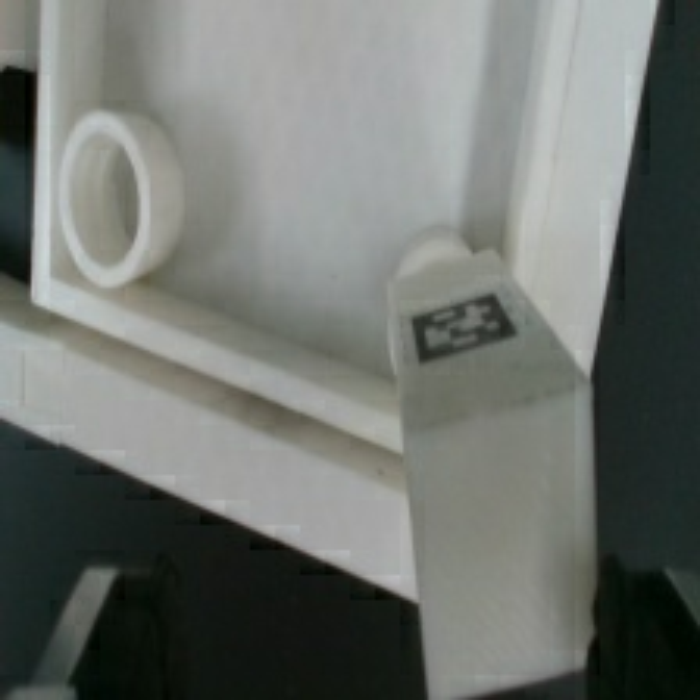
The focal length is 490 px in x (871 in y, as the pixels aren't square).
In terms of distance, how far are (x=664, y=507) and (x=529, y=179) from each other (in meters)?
0.092

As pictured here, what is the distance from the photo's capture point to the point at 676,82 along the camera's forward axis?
16.5cm

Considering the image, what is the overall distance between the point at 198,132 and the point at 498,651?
0.482 feet

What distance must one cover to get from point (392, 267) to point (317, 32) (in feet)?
0.177

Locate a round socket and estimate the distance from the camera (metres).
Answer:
(120,195), 0.186 metres

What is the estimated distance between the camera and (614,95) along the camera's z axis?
14.3cm

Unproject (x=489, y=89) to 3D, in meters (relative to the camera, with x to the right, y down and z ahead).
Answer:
(0.046, -0.050, 0.171)

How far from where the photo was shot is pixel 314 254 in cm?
18.4

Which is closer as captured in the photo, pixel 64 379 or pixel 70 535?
pixel 64 379

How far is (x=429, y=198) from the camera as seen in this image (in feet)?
0.581

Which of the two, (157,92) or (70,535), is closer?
(157,92)

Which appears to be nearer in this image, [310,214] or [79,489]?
[310,214]

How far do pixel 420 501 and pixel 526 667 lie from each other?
2.7cm

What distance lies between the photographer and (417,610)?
196mm

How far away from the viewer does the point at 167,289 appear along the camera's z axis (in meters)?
0.190

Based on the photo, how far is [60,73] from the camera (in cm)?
17.2

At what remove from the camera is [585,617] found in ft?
0.295

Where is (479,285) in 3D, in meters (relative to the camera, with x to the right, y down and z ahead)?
(0.033, -0.009, 0.129)
